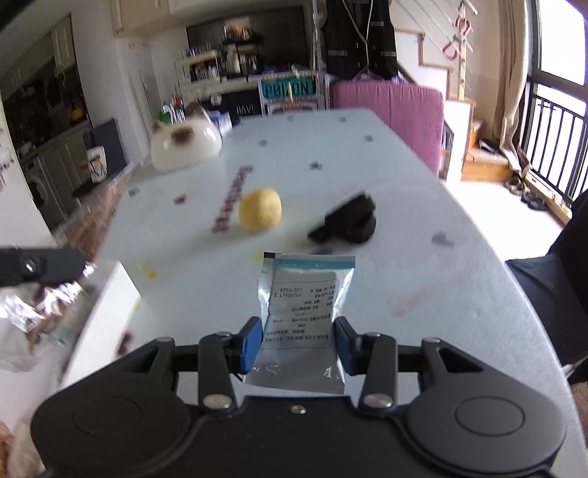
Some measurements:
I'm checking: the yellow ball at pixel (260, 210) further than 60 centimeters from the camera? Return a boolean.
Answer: false
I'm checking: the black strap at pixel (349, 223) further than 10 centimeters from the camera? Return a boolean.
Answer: true
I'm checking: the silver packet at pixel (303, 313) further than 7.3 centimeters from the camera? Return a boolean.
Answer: true
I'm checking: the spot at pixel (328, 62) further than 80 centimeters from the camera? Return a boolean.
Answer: true
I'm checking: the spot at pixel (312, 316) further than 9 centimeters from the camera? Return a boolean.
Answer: true
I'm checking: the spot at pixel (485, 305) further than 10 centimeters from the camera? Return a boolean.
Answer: true
